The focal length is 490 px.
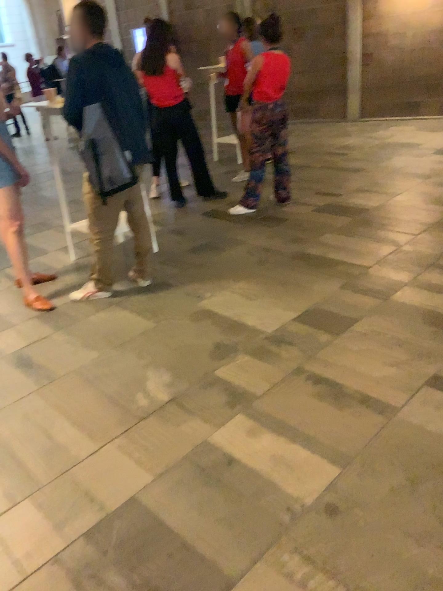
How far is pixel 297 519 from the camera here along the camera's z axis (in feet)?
5.23

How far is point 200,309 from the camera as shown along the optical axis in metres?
2.98

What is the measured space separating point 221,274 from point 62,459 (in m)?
1.76

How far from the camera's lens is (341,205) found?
14.5ft

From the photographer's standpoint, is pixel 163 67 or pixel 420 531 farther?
pixel 163 67

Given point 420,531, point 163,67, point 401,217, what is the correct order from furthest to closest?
1. point 163,67
2. point 401,217
3. point 420,531

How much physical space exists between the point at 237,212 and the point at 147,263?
1.25 meters

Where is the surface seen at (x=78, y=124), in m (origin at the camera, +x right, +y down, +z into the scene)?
(-0.83, -0.95, 2.86)

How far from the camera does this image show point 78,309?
125 inches

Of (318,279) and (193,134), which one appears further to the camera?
(193,134)

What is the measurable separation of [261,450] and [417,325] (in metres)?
1.17

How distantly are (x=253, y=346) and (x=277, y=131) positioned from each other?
254 cm

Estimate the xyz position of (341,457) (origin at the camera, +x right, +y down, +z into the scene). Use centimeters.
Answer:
(45, 62, 181)

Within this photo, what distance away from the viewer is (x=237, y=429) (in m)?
2.01

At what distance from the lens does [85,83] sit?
277 centimetres

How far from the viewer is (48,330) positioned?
297 centimetres

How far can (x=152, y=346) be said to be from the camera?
265 centimetres

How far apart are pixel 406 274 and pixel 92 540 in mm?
2366

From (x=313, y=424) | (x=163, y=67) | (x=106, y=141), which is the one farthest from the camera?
(x=163, y=67)

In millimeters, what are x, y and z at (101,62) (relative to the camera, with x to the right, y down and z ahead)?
(-671, -1277, 2773)

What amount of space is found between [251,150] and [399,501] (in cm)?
348

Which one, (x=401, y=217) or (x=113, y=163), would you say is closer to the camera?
(x=113, y=163)

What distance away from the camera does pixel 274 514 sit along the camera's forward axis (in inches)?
63.7
